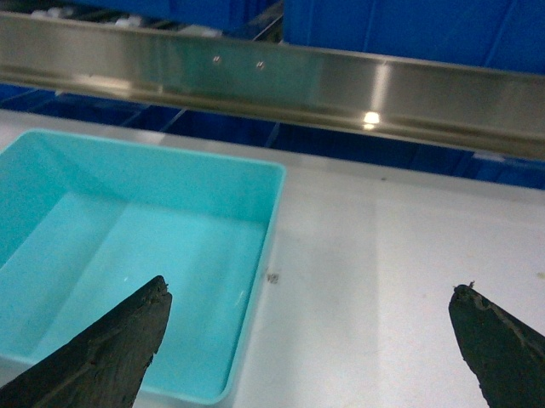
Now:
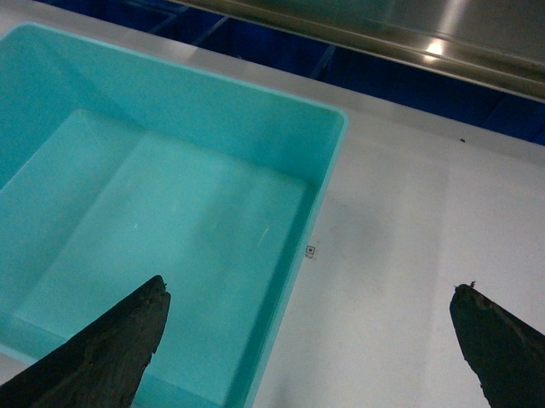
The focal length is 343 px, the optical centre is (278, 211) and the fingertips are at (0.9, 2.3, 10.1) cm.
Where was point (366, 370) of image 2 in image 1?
[331, 364]
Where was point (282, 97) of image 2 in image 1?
[235, 161]
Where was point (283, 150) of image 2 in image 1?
[241, 202]
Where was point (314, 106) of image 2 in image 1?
[260, 164]
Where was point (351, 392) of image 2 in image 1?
[321, 383]
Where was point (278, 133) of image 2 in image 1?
[235, 188]
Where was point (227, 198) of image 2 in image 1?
[201, 245]
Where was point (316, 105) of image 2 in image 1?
[261, 164]
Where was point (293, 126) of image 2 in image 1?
[246, 182]
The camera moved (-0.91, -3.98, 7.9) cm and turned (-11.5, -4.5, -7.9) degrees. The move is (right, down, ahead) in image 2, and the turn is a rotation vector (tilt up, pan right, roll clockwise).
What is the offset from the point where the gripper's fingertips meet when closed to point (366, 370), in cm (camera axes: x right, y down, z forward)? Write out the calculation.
Match in image 1: (331, 364)
Lens distortion: small
Without the rotation = (331, 364) rotated by (11.5, 4.5, 7.9) degrees = (339, 296)
Shift in y = 296 − 370 = -74 px
Pixels from centre = 296 − 211 = 85 px
Depth = (focal length × move down − pixels from centre × move ahead) ÷ shift = (343 × (-3.98) − 85 × 7.9) ÷ (-74) = (-1365.14 − 671.5) ÷ (-74) = -2036.64 ÷ (-74) = 27.5 cm
Right of the camera = (x − centre x) × depth ÷ focal length = (366 − 278) × 27.5 ÷ 343 = 7.1 cm
Down from the camera = (y − centre y) × depth ÷ focal length = (370 − 211) × 27.5 ÷ 343 = 12.7 cm
From the fingertips = (right, down, depth) − fingertips = (7.1, 12.7, 27.5) − (0.9, 2.3, 10.1) = (6.2, 10.4, 17.4) cm
Between the fingers? no
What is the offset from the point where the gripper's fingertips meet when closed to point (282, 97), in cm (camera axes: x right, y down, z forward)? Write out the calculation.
Match in image 1: (235, 161)
Lens distortion: small
Without the rotation = (235, 161) rotated by (11.5, 4.5, 7.9) degrees = (273, 84)
Shift in y = 84 − 97 = -13 px
Pixels from centre = 84 − 211 = -127 px
Depth = (focal length × move down − pixels from centre × move ahead) ÷ shift = (343 × (-3.98) − (-127) × 7.9) ÷ (-13) = (-1365.14 − (-1003.3)) ÷ (-13) = -361.84 ÷ (-13) = 27.8 cm
Right of the camera = (x − centre x) × depth ÷ focal length = (282 − 278) × 27.8 ÷ 343 = 0.3 cm
Down from the camera = (y − centre y) × depth ÷ focal length = (97 − 211) × 27.8 ÷ 343 = -9.2 cm
From the fingertips = (right, down, depth) − fingertips = (0.3, -9.2, 27.8) − (0.9, 2.3, 10.1) = (-0.6, -11.5, 17.7) cm
Between the fingers? no
